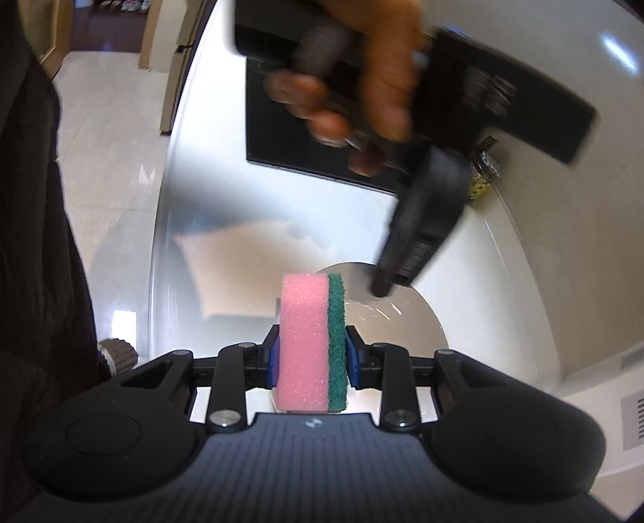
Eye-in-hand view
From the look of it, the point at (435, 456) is 4.4 cm from the camera.
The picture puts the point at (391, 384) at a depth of 7.3 cm.
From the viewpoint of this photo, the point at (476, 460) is 3.9 cm away.
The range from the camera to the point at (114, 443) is 4.0 cm.
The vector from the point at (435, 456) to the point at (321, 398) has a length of 7.3 cm.
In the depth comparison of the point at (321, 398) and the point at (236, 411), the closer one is the point at (236, 411).
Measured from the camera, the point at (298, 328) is 12.4 cm away.
